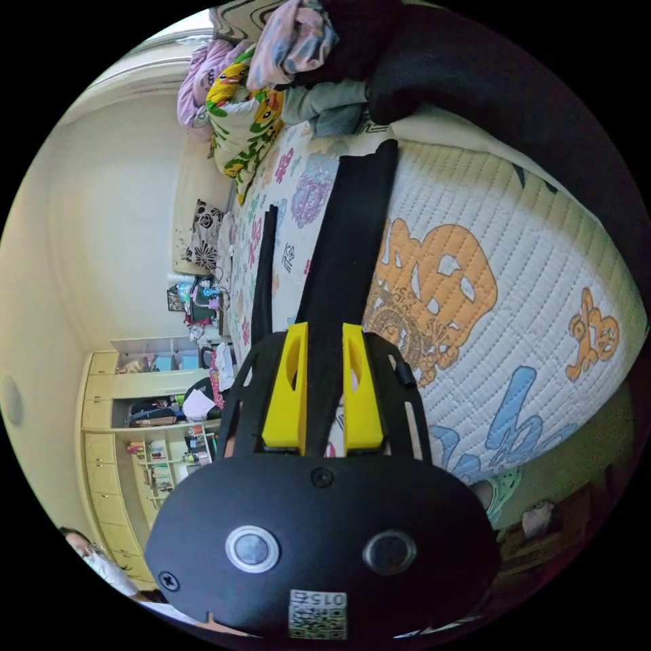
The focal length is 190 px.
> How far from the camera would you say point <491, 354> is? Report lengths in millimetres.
122 millimetres.
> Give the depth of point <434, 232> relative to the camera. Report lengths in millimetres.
156 millimetres.
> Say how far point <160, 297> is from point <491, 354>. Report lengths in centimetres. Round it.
309 centimetres.
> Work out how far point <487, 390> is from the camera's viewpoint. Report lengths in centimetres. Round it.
12 centimetres.
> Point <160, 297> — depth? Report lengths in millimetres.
1993 millimetres.
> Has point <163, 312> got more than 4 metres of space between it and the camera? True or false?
False.
